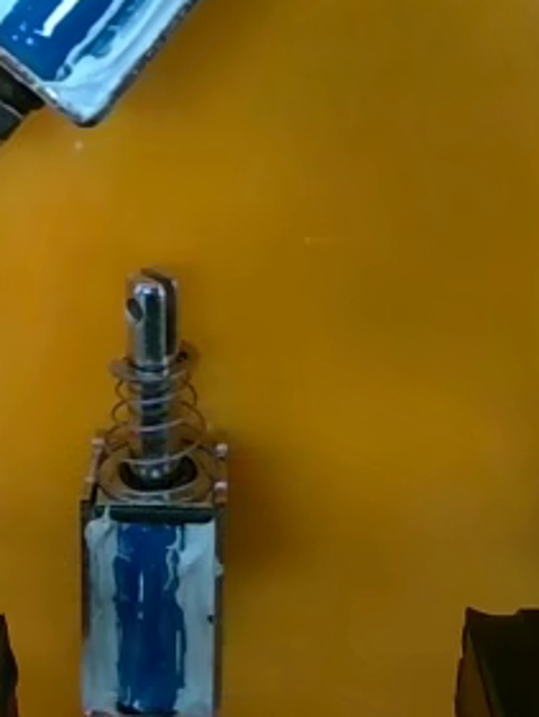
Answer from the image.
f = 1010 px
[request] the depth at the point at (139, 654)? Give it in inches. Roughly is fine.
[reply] 5 in.
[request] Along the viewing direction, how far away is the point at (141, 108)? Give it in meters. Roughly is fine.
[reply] 0.10 m.
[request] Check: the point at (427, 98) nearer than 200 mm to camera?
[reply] Yes.
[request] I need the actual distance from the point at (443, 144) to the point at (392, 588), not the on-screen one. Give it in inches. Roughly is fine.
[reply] 2 in.
